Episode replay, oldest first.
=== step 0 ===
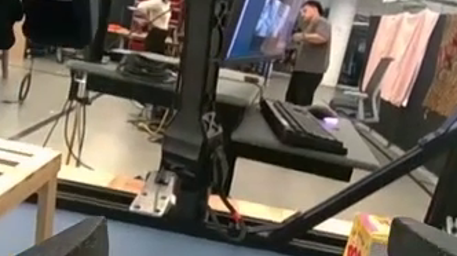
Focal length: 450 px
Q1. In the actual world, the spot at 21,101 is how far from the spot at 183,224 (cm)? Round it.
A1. 395 cm.

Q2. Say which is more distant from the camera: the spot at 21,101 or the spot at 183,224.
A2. The spot at 21,101.

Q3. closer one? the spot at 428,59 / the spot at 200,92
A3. The spot at 200,92.

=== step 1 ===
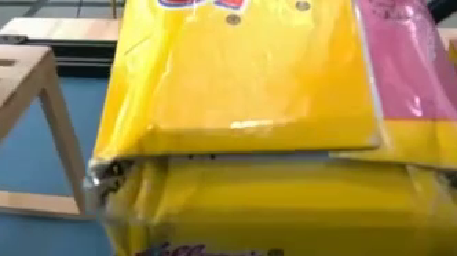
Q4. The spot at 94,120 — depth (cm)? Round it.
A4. 53 cm.

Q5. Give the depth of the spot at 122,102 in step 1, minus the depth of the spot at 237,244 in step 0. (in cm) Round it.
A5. -60 cm.

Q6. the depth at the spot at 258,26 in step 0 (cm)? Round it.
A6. 104 cm.

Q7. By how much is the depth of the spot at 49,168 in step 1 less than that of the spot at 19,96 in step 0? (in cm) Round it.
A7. 377 cm.

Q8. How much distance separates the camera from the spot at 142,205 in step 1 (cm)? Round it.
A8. 5 cm.

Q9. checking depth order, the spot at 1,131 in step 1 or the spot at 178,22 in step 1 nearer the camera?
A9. The spot at 178,22 in step 1.

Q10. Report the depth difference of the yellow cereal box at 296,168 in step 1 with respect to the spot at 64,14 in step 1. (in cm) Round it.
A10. -264 cm.

